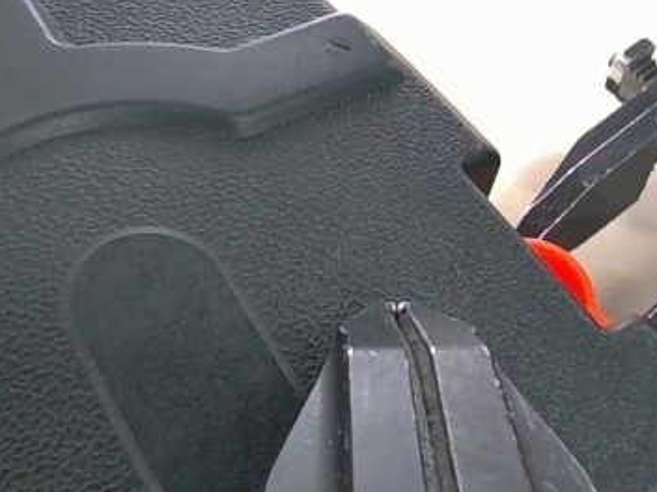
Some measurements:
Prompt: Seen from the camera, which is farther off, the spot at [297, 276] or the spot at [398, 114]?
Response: spot at [398, 114]

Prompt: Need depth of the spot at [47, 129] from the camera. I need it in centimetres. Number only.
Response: 12.4

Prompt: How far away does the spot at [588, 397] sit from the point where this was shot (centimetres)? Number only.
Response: 10.9

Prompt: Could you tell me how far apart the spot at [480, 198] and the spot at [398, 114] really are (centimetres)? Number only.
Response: 2.6

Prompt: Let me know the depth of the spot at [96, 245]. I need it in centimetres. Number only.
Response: 11.1

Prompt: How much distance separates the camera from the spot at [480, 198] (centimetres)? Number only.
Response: 12.9

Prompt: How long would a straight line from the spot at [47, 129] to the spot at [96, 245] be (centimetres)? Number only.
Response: 2.6

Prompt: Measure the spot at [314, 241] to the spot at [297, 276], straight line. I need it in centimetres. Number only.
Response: 0.8

